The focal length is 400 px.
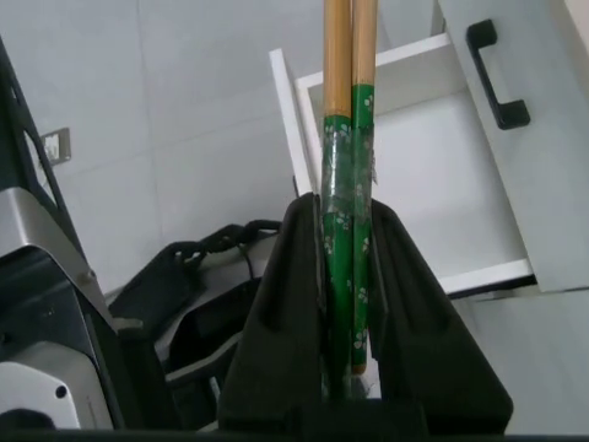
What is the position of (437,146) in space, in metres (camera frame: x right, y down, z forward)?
(0.206, -0.107, 0.566)

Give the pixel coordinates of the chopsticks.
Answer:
[336, 146]

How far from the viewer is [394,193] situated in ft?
1.895

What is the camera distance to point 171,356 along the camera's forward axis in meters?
0.828

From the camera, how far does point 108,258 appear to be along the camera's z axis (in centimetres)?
119.7

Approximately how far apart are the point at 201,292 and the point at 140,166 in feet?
1.820

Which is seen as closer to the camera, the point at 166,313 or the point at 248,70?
the point at 166,313

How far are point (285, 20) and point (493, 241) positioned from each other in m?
0.897

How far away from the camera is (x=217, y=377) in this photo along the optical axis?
745 mm

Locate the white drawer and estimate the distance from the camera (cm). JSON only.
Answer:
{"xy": [411, 146], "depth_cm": 57.8}

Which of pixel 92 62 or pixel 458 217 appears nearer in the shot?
pixel 458 217

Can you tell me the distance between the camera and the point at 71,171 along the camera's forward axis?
1294mm

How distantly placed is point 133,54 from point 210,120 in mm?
388

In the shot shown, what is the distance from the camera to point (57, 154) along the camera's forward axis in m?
1.318

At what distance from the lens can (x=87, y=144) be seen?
129.0 cm

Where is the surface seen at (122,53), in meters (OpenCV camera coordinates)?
(-0.555, -0.542, 1.302)

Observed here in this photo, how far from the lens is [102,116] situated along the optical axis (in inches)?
50.74

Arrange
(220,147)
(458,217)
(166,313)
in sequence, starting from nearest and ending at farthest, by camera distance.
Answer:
(458,217) < (166,313) < (220,147)

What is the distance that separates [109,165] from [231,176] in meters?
0.422
